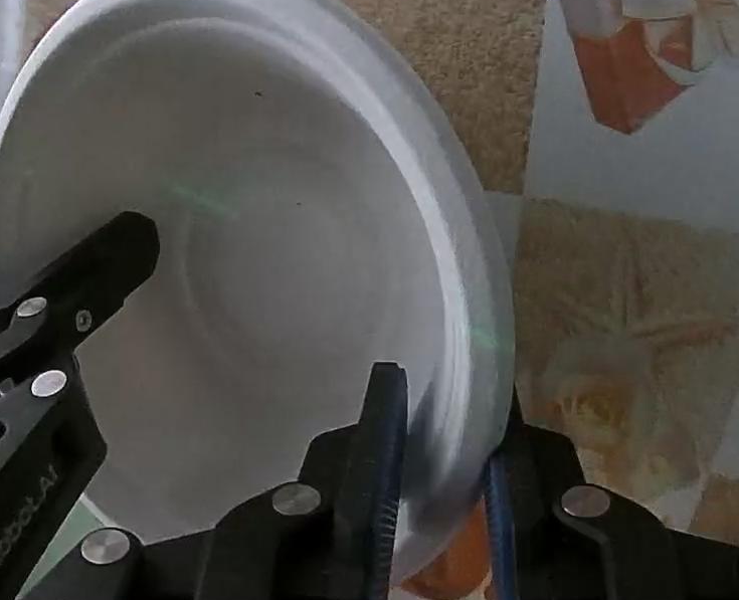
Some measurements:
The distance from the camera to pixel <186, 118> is 12.2cm.
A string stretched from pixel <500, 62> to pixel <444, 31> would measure 1.6cm.
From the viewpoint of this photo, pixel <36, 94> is 10.1cm away.
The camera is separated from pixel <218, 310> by 14.3cm.
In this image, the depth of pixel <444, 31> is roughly 13.8cm.
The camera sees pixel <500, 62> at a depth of 13.6cm.
